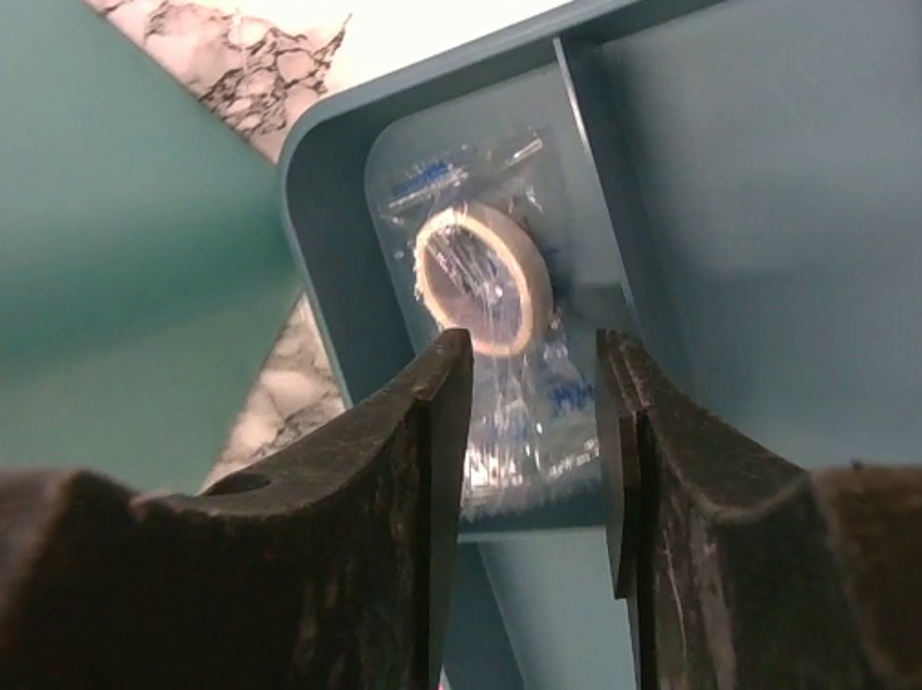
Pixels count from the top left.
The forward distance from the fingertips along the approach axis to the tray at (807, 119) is 3 cm.
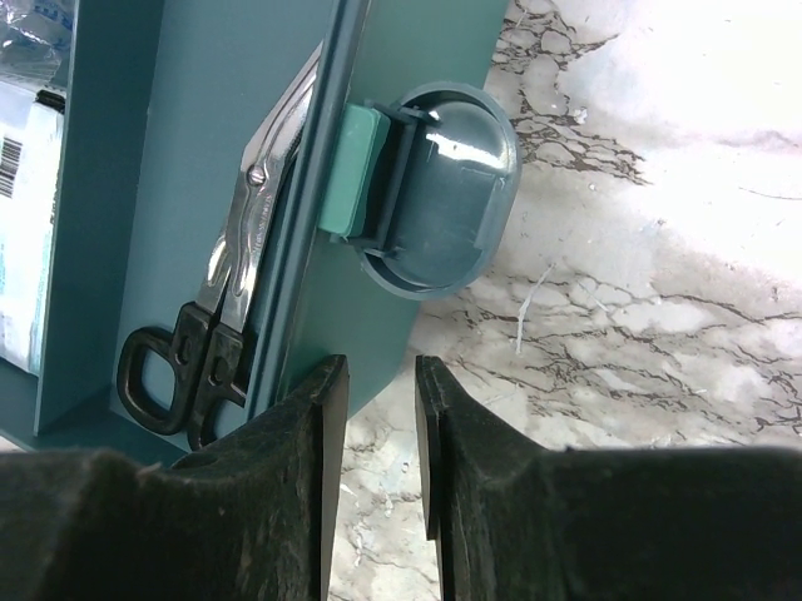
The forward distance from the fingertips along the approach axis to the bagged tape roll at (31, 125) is 6 cm.
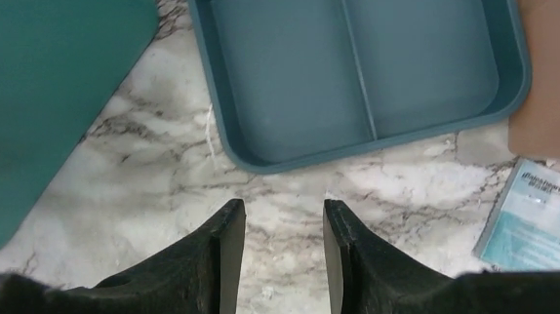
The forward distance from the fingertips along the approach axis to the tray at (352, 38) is 9 cm.
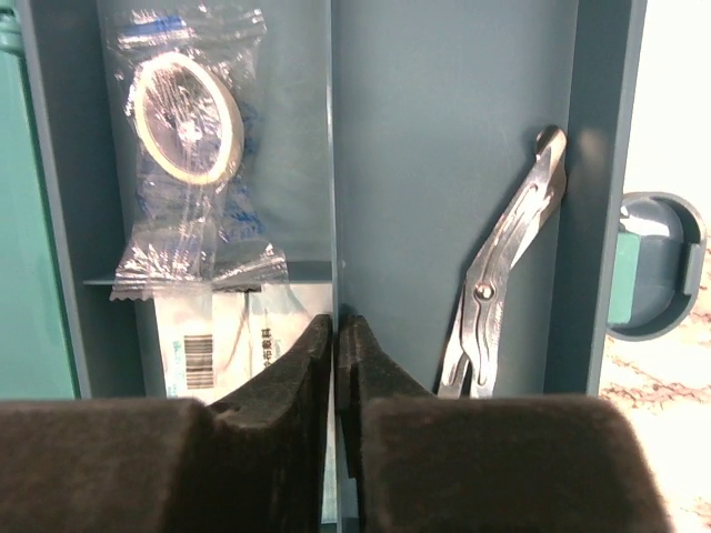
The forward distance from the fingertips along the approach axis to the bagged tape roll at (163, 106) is 4 cm.
